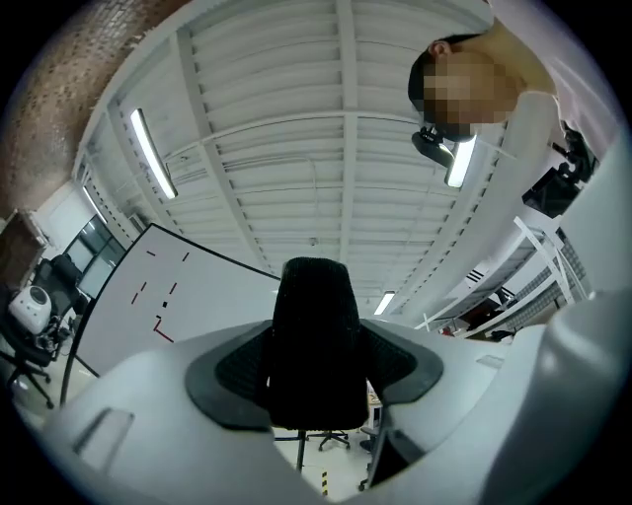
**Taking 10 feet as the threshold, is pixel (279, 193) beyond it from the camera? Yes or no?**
no

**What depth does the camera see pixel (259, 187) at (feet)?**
5.9 feet

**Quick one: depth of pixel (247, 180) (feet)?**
5.7 feet

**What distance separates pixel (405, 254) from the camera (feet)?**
8.1 feet

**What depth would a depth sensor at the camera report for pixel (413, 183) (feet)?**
5.1 feet

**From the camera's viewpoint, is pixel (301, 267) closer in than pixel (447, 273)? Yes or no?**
yes

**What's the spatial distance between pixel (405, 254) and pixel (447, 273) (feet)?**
3.7 feet

